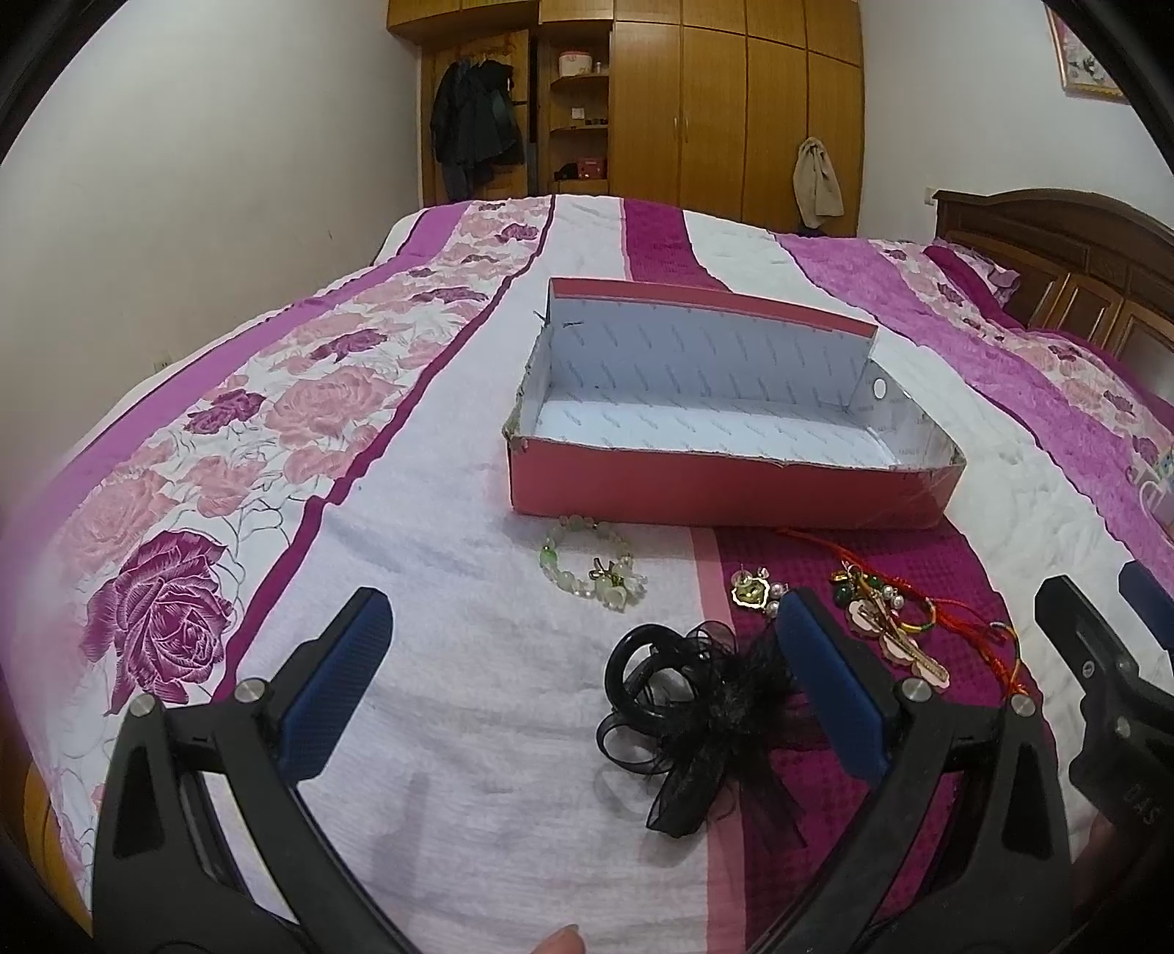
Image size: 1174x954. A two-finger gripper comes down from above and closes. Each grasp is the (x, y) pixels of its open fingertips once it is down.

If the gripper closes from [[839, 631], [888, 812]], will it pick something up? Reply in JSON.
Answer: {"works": false, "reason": "misses"}

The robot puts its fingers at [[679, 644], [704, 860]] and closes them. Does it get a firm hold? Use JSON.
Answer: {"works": true}

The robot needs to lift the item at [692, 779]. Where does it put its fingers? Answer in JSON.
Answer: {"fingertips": [[602, 652], [797, 793]]}

